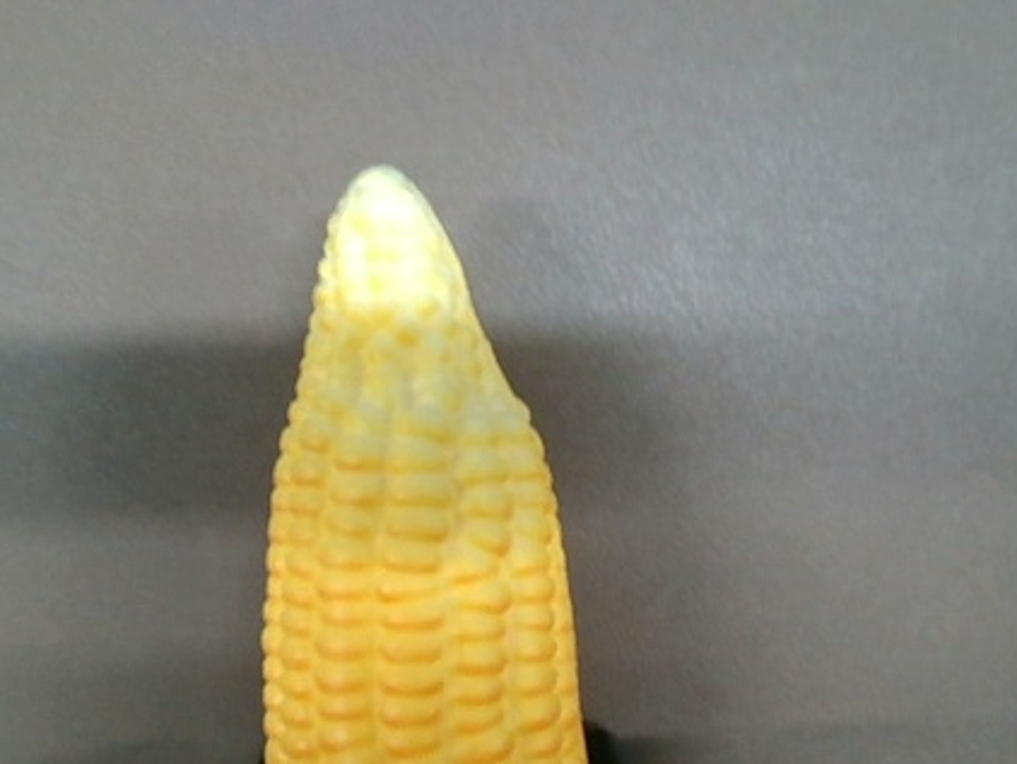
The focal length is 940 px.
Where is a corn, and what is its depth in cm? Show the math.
Position in the image: (422, 709)
Edge pixels: (267, 593), (568, 586)
Size in pixels = √((568 − 267)² + (593 − 586)²) = 301 px
Real size ≈ 4.0 cm
Distance from the camera = focal length × real size ÷ size in pixels = 940 × 4.0 ÷ 301 = 12.5 cm
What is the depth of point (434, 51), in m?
0.139
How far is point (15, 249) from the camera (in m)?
0.143
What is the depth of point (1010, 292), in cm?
14.2
